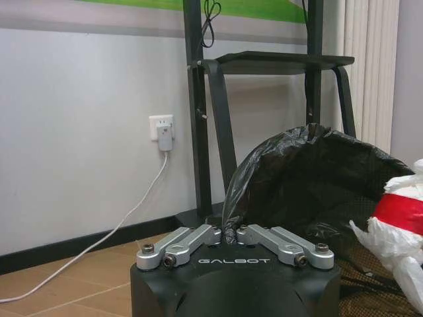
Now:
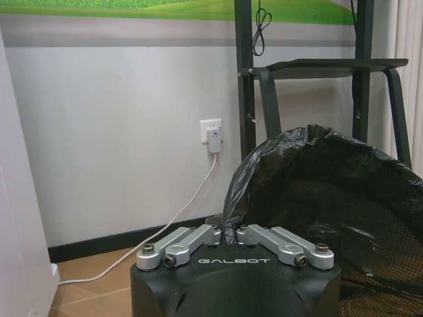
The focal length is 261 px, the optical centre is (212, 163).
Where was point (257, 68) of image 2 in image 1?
[205, 60]
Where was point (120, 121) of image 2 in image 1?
[55, 116]
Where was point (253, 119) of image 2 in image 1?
[203, 115]
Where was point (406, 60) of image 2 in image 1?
[353, 58]
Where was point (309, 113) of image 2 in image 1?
[264, 110]
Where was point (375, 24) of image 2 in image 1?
[324, 23]
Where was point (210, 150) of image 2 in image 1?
[161, 148]
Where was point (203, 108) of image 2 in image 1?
[152, 103]
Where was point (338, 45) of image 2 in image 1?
[290, 43]
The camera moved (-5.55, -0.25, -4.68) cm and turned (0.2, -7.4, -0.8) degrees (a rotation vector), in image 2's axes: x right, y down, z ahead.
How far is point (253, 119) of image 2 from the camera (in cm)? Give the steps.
Match in image 1: (203, 115)
Lens distortion: small
With the camera's turn undone = (203, 115) rotated by (-0.2, 7.4, 0.8) degrees = (237, 116)
Parallax in x = 237 - 253 = -16 px
Pixels from centre = 237 - 212 = 25 px
Depth = (focal length * move right - pixels from centre * move ahead) / parallax = (261 * (-5.55) - 25 * (-4.68)) / (-16) = (-1448.55 - (-117)) / (-16) = -1331.55 / (-16) = 83.2 cm
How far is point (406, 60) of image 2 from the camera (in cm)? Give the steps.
Match in image 1: (353, 58)
Lens distortion: small
With the camera's turn undone = (353, 58) rotated by (-0.2, 7.4, 0.8) degrees = (401, 53)
Parallax in y = 53 - 60 = -7 px, too small to triangulate
Depth: about 81.6 cm
